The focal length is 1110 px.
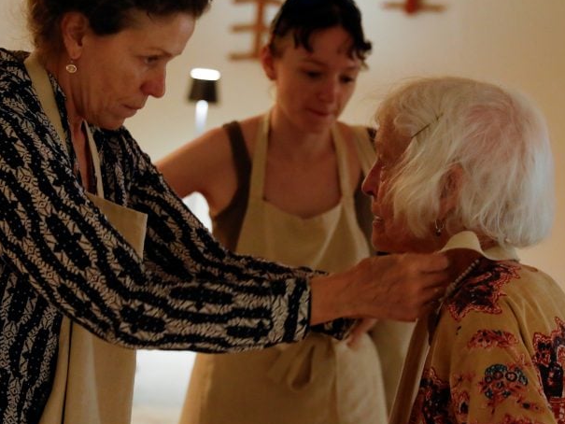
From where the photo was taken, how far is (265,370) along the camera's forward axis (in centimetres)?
234

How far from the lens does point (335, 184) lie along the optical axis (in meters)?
2.56

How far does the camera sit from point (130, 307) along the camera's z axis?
56.2 inches

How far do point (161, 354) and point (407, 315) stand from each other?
5205 mm

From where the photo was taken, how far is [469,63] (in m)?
6.37

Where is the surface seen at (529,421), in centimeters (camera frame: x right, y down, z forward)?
(30, 26, 137)

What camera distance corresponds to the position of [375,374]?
7.97 ft

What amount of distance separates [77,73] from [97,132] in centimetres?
17

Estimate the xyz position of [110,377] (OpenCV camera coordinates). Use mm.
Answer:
(-253, 244, 1625)

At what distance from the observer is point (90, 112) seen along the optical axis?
1686mm

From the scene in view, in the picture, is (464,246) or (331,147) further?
(331,147)

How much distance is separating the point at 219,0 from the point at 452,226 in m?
6.48

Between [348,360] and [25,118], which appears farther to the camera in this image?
[348,360]

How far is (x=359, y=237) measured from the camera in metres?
2.51

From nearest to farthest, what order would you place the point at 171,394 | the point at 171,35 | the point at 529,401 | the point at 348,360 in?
the point at 529,401
the point at 171,35
the point at 348,360
the point at 171,394

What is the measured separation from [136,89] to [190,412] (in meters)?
0.99

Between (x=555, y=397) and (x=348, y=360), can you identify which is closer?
(x=555, y=397)

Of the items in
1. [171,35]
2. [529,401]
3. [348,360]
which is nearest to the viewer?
[529,401]

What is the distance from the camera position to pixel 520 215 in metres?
1.60

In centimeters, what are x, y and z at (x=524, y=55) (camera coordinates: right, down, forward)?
(131, -85, 612)

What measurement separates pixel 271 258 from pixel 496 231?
896 millimetres

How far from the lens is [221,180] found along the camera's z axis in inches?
98.7

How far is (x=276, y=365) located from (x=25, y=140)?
1.01 meters
